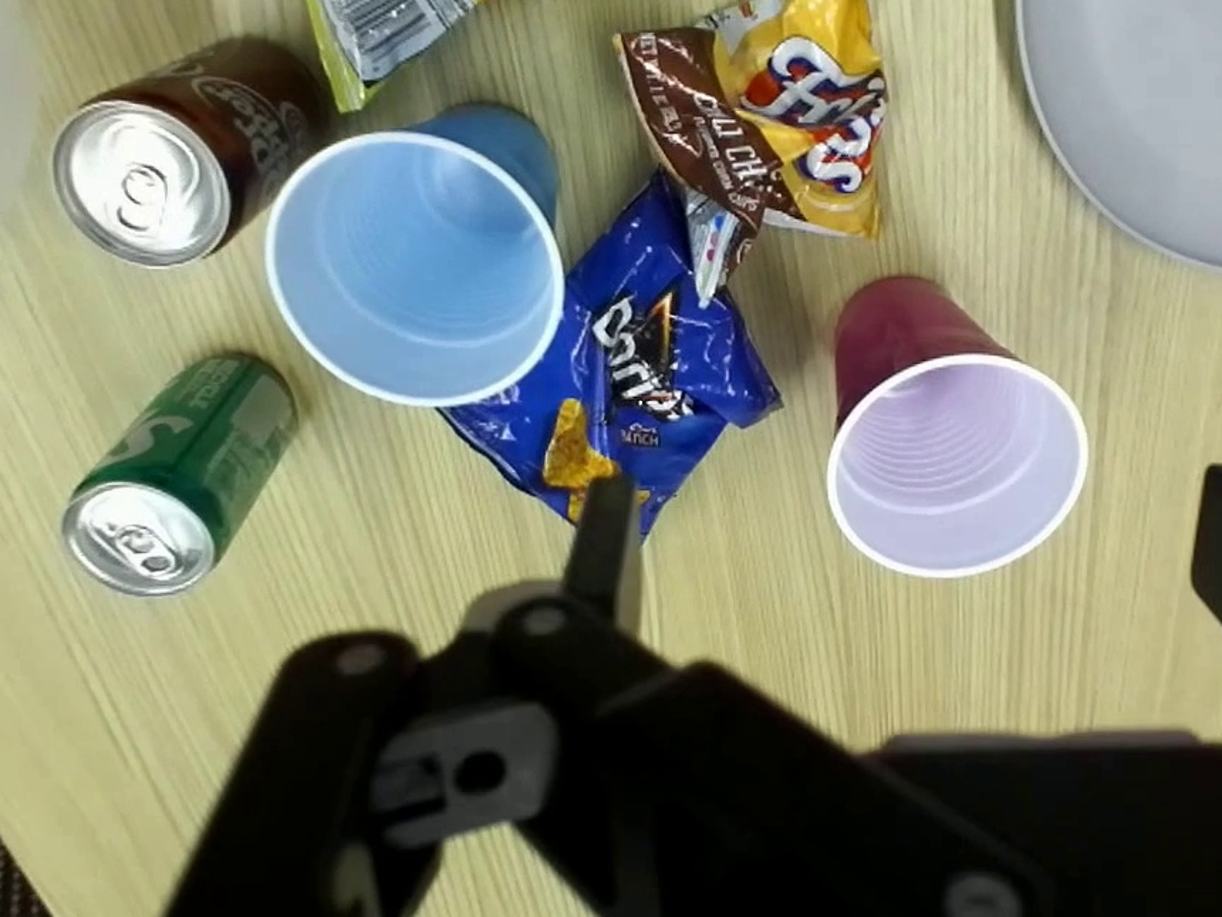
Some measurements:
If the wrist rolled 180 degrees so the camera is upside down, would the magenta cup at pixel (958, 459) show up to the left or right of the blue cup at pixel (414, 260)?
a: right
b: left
b
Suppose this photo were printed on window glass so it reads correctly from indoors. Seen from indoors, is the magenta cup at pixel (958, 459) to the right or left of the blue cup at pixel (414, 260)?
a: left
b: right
b
